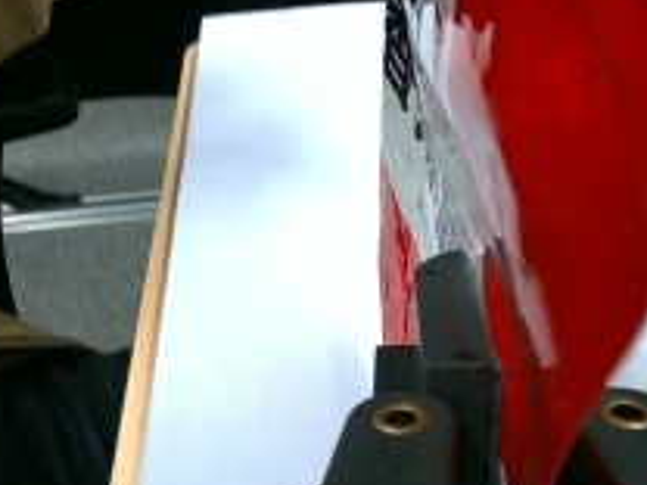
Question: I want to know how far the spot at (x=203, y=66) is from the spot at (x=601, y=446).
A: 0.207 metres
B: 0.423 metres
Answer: B

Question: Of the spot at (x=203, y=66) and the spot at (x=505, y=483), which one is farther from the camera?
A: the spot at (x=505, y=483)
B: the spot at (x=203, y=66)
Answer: B

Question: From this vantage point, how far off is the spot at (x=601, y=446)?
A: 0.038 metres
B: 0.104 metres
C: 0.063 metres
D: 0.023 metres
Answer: C

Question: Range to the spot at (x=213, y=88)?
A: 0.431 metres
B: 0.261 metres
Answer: A

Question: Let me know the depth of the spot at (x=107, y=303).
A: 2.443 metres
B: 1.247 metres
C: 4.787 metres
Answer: B

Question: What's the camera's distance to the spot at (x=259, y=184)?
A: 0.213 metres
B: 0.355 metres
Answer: B

